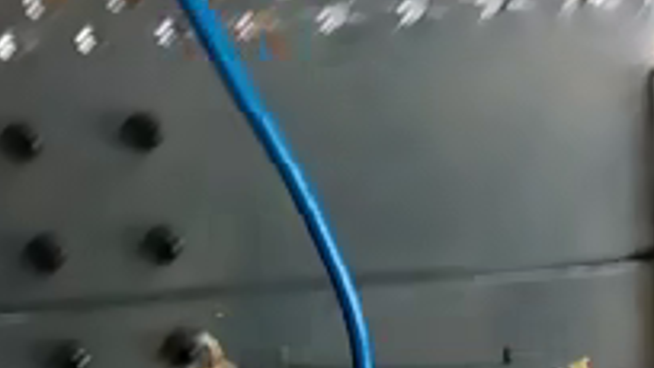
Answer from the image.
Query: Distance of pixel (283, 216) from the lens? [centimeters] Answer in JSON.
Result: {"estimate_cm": 25.3}
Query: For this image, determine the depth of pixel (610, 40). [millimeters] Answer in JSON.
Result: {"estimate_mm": 241}
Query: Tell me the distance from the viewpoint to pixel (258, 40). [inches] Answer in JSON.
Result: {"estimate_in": 9.6}
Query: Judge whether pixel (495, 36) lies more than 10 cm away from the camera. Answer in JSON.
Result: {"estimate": true}
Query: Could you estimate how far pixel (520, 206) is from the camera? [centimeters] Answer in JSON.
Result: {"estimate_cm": 24.9}
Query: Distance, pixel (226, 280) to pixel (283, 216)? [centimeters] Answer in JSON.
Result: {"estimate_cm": 2.3}
